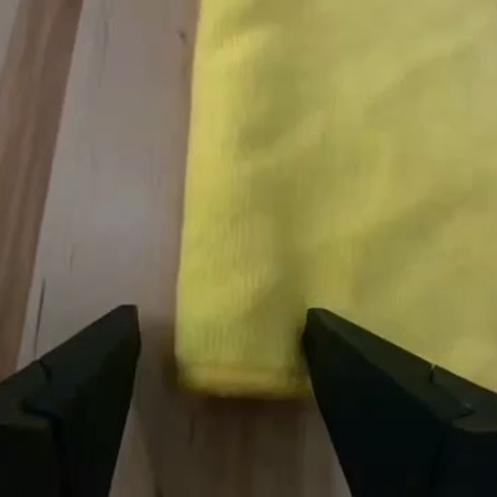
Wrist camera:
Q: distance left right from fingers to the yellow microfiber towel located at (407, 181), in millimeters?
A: 59 millimeters right to line up with the yellow microfiber towel located at (407, 181).
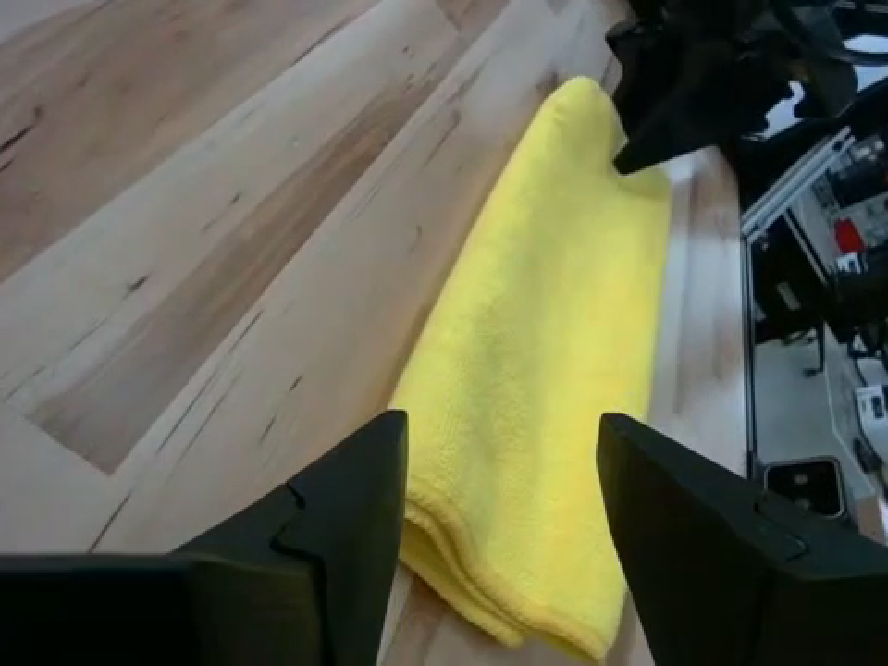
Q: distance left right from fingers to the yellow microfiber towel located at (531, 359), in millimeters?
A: 21 millimeters right to line up with the yellow microfiber towel located at (531, 359).
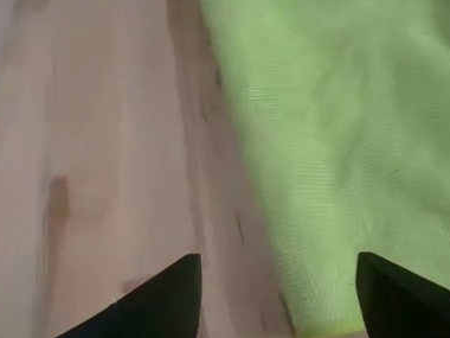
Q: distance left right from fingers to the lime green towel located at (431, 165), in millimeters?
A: 68 millimeters right to line up with the lime green towel located at (431, 165).
